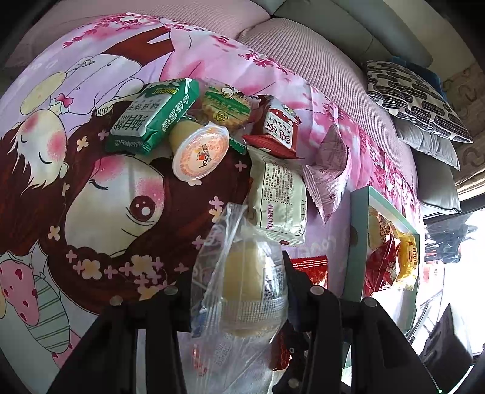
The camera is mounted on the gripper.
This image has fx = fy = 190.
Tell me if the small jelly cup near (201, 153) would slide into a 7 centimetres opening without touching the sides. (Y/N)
Y
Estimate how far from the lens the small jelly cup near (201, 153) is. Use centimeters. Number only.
12.5
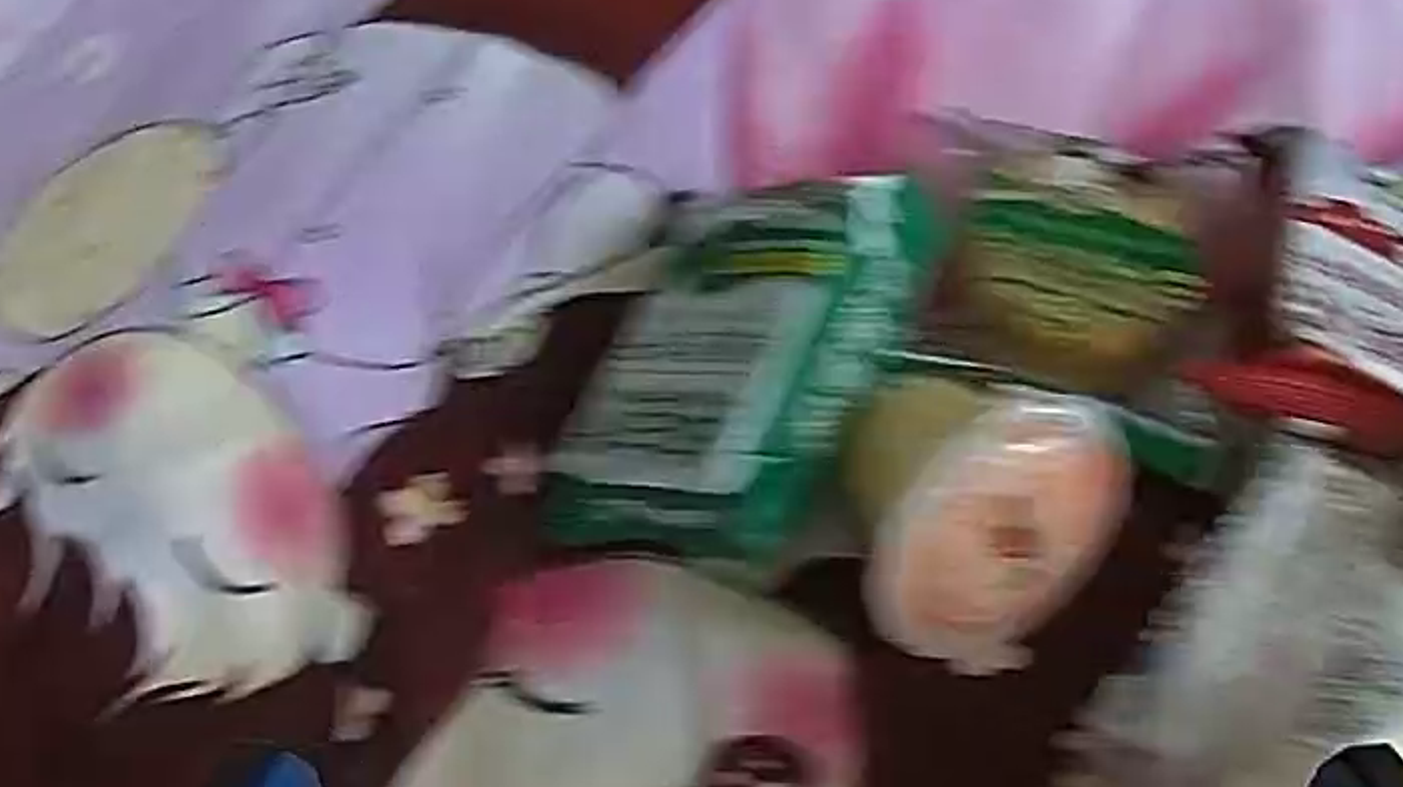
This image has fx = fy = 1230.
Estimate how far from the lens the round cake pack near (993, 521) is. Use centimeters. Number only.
19.3
